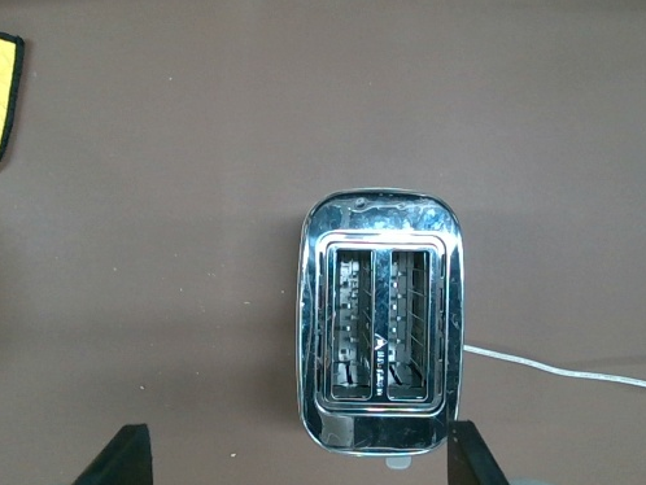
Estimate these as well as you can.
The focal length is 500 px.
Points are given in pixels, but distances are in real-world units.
Prompt: Can you estimate how far the point at (271, 302) is from the point at (496, 240)?
Response: 11.8 in.

Prompt: The chrome-topped toaster at (384, 322) — depth?
Response: 18.2 in.

Prompt: Compared with the point at (450, 349), is the point at (510, 5) farther from the camera? Yes or no?
Response: Yes.

